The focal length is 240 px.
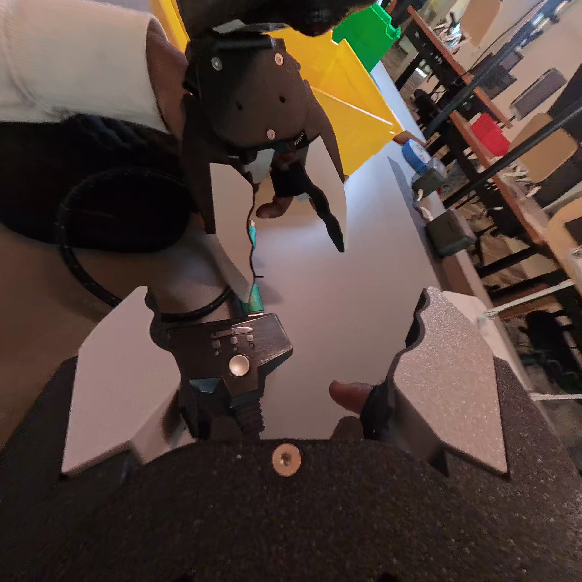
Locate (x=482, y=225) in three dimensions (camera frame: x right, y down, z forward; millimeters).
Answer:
(2579, -883, 3284)

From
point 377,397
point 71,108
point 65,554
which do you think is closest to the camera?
point 65,554

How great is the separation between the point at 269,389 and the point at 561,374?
167.3 cm

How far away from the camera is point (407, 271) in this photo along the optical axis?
0.400m

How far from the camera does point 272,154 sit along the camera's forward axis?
0.185 metres

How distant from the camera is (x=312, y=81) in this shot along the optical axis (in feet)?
1.471

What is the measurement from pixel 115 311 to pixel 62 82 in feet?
0.494

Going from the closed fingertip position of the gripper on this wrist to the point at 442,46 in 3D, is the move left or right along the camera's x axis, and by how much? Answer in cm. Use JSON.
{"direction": "right", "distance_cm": 113.3}

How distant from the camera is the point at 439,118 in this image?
768 millimetres

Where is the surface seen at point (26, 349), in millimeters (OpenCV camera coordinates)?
(-150, 33, 138)

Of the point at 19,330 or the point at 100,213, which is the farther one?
the point at 100,213

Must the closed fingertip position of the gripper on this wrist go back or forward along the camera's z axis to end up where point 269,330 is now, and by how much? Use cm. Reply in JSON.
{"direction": "forward", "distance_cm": 5.4}

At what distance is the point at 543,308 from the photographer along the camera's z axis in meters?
2.018

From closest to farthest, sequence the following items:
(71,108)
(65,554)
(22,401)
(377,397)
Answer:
1. (65,554)
2. (377,397)
3. (22,401)
4. (71,108)

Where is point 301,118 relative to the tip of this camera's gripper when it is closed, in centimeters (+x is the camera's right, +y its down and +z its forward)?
(0.9, -10.5, 1.6)

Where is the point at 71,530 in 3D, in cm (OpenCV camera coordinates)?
(-3.9, 4.3, 4.3)

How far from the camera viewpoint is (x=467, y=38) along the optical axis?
1.977m

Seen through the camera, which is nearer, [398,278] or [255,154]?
[255,154]

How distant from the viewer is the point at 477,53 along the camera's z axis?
349.0 centimetres

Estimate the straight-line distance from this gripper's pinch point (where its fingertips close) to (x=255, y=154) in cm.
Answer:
8.4

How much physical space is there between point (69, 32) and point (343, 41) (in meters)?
0.449

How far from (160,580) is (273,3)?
15.3 cm

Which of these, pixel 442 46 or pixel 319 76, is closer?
pixel 319 76

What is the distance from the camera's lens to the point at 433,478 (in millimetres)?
48

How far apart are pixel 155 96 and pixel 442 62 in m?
2.799

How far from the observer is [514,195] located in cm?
143.8

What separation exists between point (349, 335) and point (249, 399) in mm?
143
